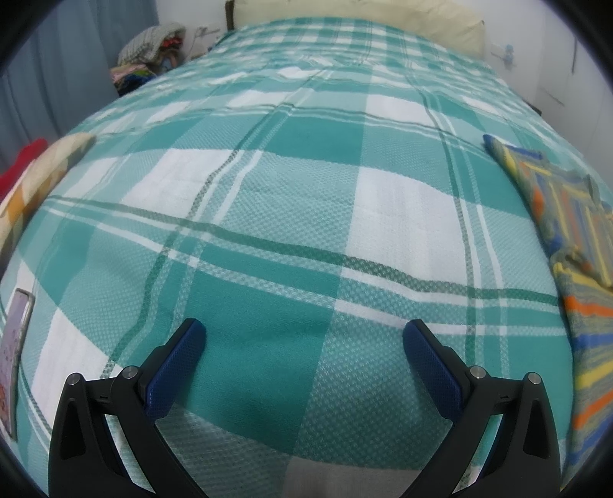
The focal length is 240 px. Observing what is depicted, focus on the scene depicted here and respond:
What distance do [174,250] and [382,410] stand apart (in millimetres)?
126

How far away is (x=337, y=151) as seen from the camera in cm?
16.5

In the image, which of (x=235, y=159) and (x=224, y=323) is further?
(x=235, y=159)

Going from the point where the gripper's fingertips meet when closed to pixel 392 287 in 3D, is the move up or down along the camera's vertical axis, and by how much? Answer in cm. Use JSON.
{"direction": "up", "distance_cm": 1.9}

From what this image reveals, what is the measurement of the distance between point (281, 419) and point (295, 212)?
103mm

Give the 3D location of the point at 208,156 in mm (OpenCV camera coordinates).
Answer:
(-78, -80, 171)

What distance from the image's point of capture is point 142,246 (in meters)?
0.119

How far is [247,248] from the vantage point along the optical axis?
4.57 inches

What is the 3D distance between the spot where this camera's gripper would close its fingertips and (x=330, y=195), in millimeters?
72

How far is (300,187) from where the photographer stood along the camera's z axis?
0.142 m

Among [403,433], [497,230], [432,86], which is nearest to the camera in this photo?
[403,433]

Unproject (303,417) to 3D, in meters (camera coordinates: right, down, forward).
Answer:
(0.000, 0.060, 0.072)

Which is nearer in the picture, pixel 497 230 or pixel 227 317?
pixel 227 317

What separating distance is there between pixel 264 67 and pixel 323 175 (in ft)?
1.497

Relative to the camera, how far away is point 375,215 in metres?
0.128

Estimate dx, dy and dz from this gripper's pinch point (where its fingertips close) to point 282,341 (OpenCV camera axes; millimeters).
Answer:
(-8, 0, -41)

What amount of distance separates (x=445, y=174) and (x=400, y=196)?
57mm

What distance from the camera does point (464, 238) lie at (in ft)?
0.387

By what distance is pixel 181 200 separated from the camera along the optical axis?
0.141m

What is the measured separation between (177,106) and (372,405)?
421 millimetres

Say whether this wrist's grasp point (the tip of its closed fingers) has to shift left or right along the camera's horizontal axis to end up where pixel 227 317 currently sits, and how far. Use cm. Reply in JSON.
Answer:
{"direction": "left", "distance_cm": 3.3}

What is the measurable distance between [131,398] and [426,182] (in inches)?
7.64

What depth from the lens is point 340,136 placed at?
17.7 cm

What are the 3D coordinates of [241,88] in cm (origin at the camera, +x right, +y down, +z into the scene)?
(-9.6, -25.5, 29.1)

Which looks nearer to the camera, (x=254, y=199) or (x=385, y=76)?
(x=254, y=199)

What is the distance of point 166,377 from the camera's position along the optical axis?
6.2 cm

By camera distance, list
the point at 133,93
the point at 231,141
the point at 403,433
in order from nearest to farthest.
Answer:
the point at 403,433
the point at 231,141
the point at 133,93
